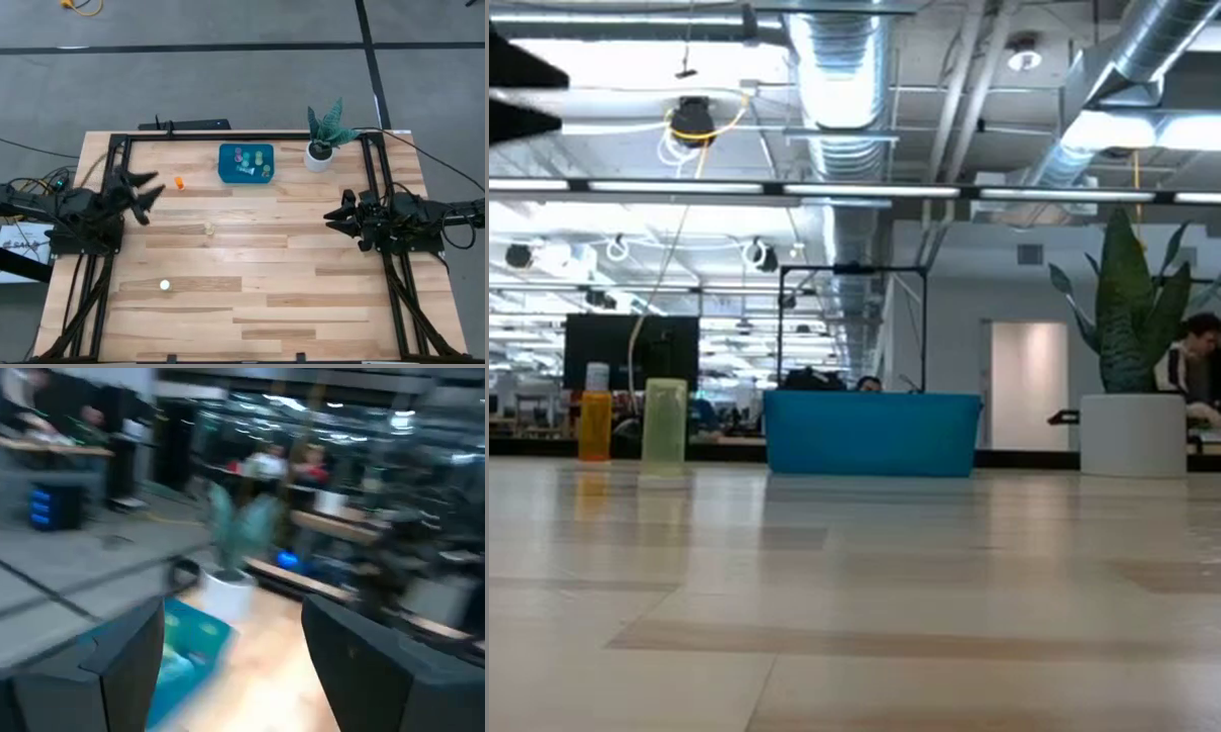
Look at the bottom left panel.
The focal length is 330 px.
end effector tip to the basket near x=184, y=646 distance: 17 inches
